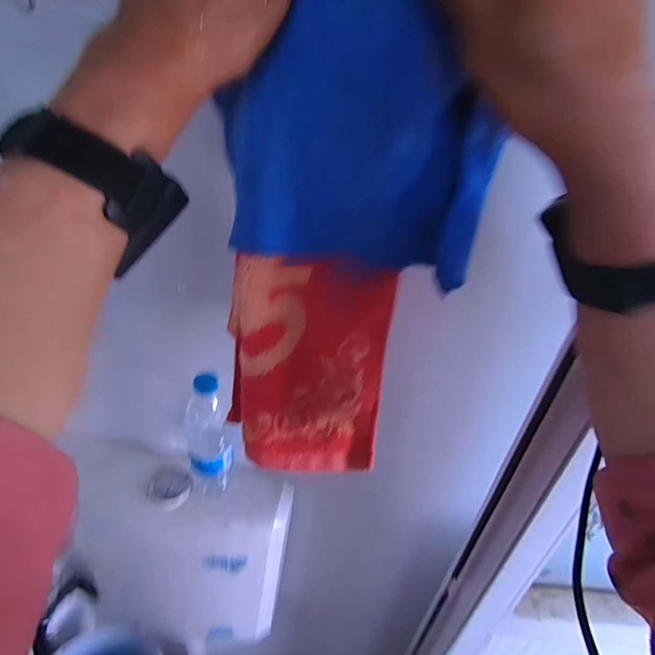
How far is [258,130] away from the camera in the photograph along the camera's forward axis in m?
0.226

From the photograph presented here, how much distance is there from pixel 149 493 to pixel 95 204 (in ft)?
1.845

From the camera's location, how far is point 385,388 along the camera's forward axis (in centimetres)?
83.3

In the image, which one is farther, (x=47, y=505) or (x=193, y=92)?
(x=193, y=92)

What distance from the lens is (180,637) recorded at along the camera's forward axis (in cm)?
88.7

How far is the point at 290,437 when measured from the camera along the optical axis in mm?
353

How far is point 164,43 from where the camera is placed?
16.2cm

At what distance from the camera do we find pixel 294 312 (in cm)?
29.4

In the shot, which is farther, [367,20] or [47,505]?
[367,20]

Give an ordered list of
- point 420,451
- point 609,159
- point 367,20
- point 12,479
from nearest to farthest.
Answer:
point 12,479
point 609,159
point 367,20
point 420,451

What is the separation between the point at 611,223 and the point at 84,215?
22.6 cm

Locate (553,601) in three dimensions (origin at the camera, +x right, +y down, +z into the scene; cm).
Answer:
(30.2, 36.6, 51.8)

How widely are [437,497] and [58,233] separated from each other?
81.6 cm

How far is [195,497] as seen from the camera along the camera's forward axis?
588 mm

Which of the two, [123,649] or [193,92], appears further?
[123,649]

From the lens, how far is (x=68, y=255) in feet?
0.486

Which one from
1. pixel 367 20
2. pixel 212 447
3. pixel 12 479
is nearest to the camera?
pixel 12 479

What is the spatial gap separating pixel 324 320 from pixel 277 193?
4.33 inches

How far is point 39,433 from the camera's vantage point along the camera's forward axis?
0.478 ft

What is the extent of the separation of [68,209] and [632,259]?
238 mm

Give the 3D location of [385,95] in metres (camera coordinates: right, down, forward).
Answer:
(0.033, -0.136, 0.218)

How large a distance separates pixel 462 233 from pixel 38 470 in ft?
0.818

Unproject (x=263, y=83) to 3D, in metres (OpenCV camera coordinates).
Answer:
(-0.038, -0.143, 0.216)
